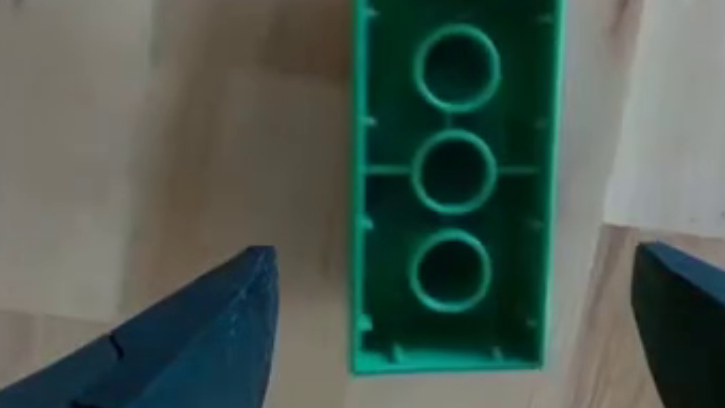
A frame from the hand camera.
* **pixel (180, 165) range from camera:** 12.6 centimeters.
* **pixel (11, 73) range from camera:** 12.0 centimeters.
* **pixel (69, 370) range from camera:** 7.0 centimeters.
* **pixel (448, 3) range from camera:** 10.5 centimeters.
